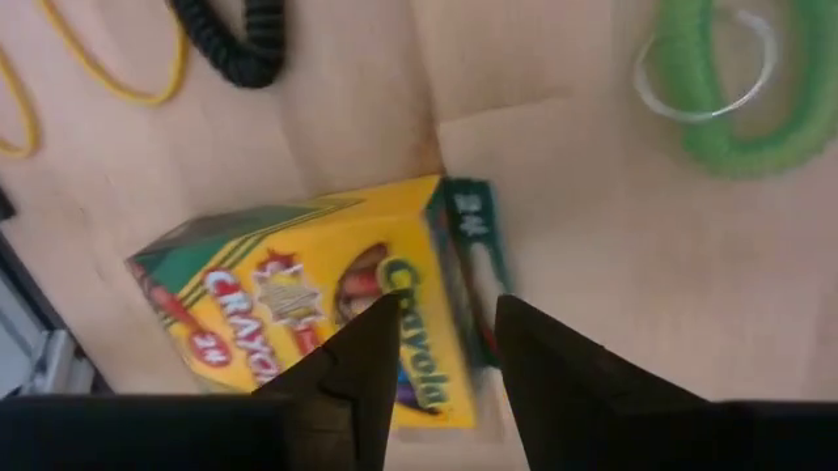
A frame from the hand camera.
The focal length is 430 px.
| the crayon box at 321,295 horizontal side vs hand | Left |
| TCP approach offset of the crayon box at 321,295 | 6 millimeters |
